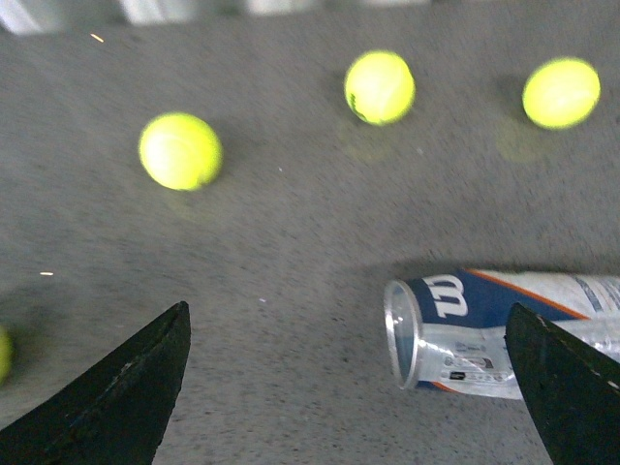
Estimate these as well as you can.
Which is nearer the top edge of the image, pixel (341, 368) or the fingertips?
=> the fingertips
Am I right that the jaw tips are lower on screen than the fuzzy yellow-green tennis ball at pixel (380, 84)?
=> yes
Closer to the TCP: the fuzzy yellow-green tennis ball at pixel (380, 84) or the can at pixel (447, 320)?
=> the can
